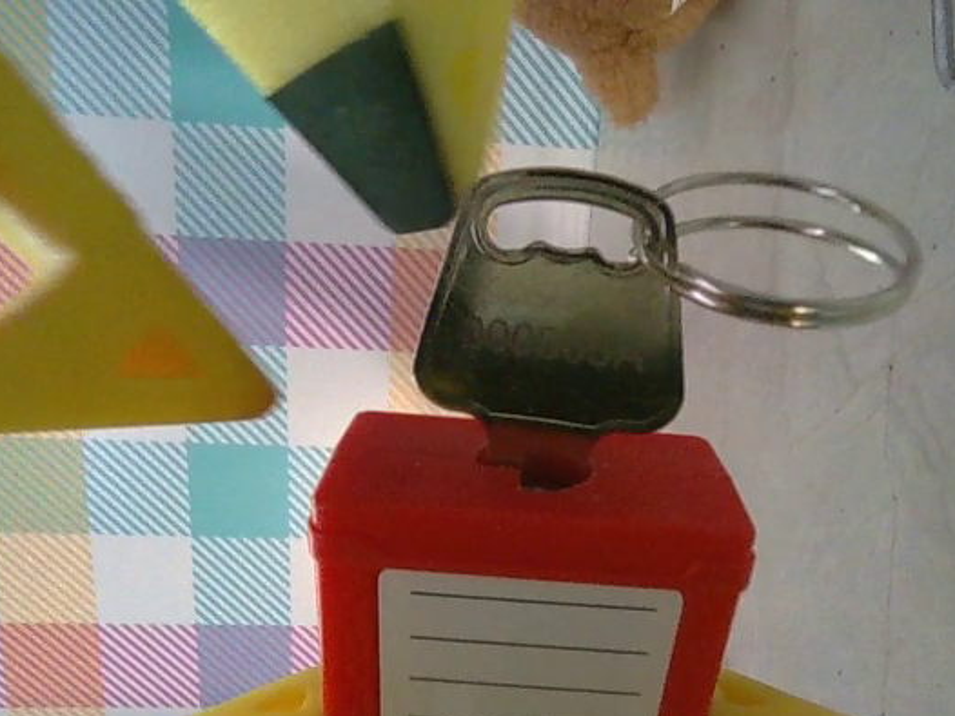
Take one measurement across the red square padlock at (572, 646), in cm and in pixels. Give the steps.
Physical span: about 3.6 cm
Edge pixels: (321, 628), (721, 658)
Span in the image = sqrt((721 - 321)^2 + (658 - 628)^2) = 401 px
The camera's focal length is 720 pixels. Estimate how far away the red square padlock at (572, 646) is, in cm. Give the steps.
Distance = focal length * physical span / span in the image = 720 * 3.6 / 401 = 6.5 cm
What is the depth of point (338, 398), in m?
0.625
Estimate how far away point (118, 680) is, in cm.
67.0
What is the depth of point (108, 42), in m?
0.546
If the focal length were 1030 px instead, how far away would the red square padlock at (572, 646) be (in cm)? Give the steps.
Distance = focal length * physical span / span in the image = 1030 * 3.6 / 401 = 9.2 cm
